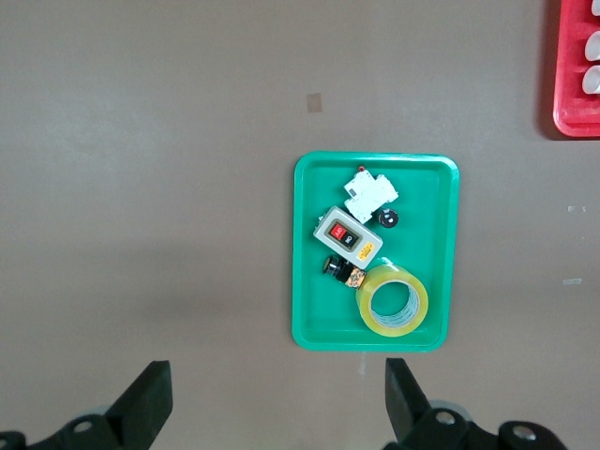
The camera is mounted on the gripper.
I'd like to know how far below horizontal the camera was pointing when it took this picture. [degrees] 83
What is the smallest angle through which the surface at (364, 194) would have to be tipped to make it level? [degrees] 9
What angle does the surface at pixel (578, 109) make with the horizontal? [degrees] 2
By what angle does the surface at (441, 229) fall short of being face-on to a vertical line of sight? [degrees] 58
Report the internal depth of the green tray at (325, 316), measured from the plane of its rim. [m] 0.03
